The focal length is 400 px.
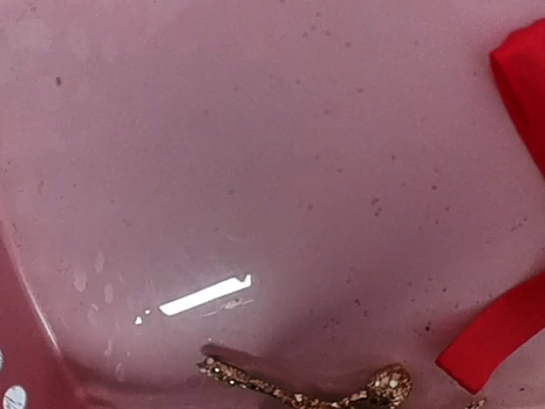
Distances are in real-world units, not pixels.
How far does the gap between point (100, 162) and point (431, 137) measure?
63 millimetres

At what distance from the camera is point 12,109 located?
7.8 centimetres

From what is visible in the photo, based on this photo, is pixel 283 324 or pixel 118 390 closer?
pixel 283 324

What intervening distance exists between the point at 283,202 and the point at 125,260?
39mm

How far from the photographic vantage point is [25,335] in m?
0.10

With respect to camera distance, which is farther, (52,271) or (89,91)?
(52,271)

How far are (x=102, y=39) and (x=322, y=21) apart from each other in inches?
1.63

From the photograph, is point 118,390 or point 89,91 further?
point 118,390

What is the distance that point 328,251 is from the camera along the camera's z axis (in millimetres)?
72

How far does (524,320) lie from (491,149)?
0.04m

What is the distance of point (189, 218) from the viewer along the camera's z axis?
77mm

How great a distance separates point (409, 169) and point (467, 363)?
44 millimetres

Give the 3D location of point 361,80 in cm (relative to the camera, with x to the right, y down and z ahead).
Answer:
(1.4, -2.0, 6.1)

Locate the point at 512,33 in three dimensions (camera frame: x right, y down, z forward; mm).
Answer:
(37, -28, 52)

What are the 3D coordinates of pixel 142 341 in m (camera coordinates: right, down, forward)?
(-0.033, 0.034, 0.092)

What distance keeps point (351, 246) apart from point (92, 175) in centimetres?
5.5

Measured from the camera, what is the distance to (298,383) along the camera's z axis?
0.09 m

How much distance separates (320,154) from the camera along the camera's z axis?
67mm

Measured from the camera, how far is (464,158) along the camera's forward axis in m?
0.06

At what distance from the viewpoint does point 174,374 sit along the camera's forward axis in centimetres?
9.4

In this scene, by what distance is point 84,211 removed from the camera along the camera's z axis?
0.08 meters
